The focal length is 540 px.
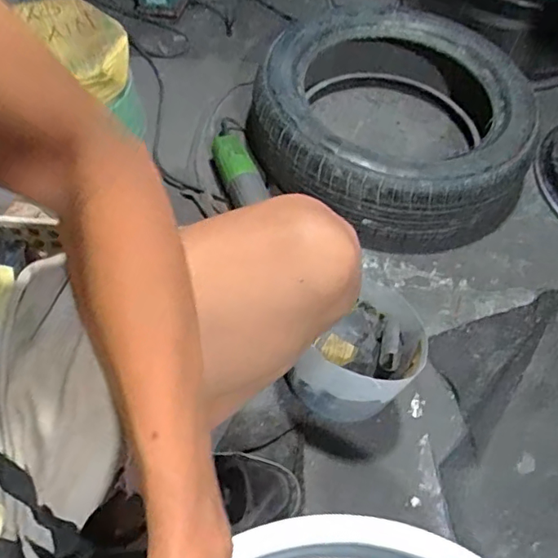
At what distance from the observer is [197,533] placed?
0.970 ft

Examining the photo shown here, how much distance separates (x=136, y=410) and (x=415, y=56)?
1127 millimetres

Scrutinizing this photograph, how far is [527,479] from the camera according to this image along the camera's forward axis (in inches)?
28.19

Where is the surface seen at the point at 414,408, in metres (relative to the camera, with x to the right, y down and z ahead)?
(0.192, 0.183, 0.763)

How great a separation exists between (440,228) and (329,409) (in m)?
0.382

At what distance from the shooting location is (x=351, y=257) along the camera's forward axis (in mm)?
384

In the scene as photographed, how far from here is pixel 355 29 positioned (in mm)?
1149

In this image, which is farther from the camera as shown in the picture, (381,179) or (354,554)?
(381,179)

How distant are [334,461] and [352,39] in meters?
0.904

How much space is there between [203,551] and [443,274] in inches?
27.72

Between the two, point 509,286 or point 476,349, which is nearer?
point 476,349

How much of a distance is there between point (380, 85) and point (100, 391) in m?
1.071

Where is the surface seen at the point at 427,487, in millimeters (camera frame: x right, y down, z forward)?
(194, 271, 703)

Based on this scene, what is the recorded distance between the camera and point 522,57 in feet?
4.420

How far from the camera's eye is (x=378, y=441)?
2.410ft

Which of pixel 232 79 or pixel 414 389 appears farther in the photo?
pixel 232 79

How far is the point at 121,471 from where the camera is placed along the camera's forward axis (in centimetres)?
43.1

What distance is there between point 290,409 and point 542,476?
352mm

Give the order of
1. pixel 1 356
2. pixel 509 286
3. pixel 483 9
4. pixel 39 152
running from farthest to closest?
pixel 483 9 → pixel 509 286 → pixel 1 356 → pixel 39 152

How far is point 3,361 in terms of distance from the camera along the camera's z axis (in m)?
0.376

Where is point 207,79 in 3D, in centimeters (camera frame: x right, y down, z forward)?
(-16.0, -44.9, 120.0)

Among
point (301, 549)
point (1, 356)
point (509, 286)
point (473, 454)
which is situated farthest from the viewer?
point (509, 286)

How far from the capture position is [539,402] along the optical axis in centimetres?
78.5
